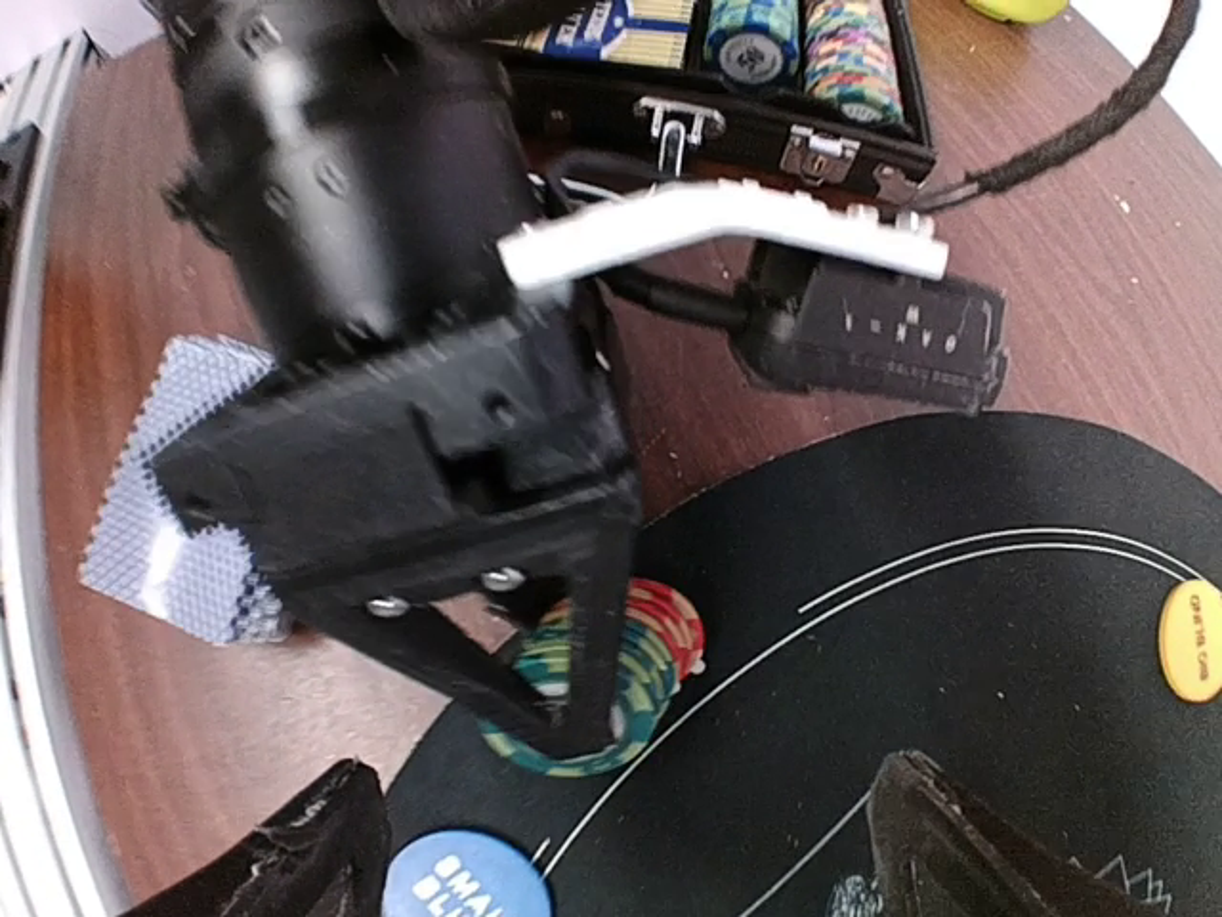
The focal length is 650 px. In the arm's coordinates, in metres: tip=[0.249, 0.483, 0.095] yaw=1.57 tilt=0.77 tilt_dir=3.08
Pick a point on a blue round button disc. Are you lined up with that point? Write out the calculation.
Blue round button disc: at (451, 874)
Where the gripper would land if lowered vertically: (617, 765)
Error right in the picture ≈ -0.046 m
Error up in the picture ≈ -0.037 m
Picture right, in the arm's axes = (cos(yaw), sin(yaw)) = (cos(1.57), sin(1.57)) = (0.001, 1.000)
Picture up, in the arm's axes = (-sin(yaw), cos(yaw)) = (-1.000, 0.001)
Move = error right × picture right + error up × picture up = -0.046 × (0.001, 1.000) + (-0.037) × (-1.000, 0.001) = (0.037, -0.046) m
Goal = tip + move = (0.249, 0.483) + (0.037, -0.046) = (0.286, 0.437) m
Distance to move = √(0.037² + (-0.046)²) = 0.059 m
Lined up (within 0.02 m)? 0.059 ≥ 0.02, so no
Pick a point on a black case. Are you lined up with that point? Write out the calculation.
Black case: at (587, 104)
Where the gripper would land if lowered vertically: (617, 765)
Error right in the picture ≈ -0.008 m
Error up in the picture ≈ 0.220 m
Picture right, in the arm's axes = (cos(yaw), sin(yaw)) = (cos(1.57), sin(1.57)) = (0.001, 1.000)
Picture up, in the arm's axes = (-sin(yaw), cos(yaw)) = (-1.000, 0.001)
Move = error right × picture right + error up × picture up = -0.008 × (0.001, 1.000) + 0.220 × (-1.000, 0.001) = (-0.220, -0.008) m
Goal = tip + move = (0.249, 0.483) + (-0.220, -0.008) = (0.029, 0.475) m
Distance to move = √((-0.220)² + (-0.008)²) = 0.220 m
Lined up (within 0.02 m)? 0.220 ≥ 0.02, so no
